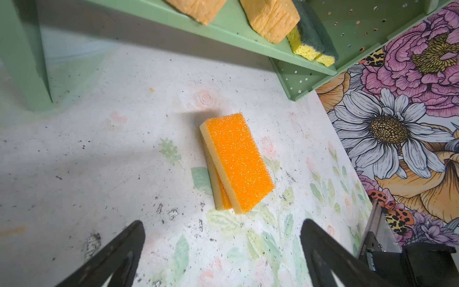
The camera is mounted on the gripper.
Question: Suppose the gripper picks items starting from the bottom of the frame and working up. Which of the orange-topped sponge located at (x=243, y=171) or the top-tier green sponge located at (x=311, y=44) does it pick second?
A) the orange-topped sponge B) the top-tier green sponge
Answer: B)

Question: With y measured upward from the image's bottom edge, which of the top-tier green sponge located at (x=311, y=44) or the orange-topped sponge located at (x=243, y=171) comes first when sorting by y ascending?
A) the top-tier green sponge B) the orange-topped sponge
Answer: B)

